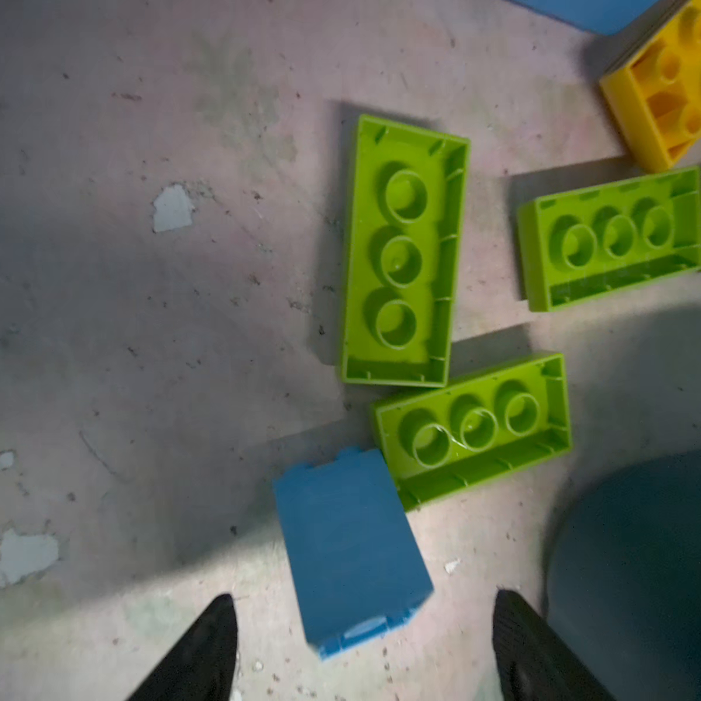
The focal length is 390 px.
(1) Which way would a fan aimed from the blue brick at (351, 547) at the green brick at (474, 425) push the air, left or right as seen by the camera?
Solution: right
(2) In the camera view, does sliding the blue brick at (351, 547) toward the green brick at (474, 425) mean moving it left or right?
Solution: right
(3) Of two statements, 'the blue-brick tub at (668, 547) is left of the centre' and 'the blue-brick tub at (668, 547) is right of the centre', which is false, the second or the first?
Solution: the first
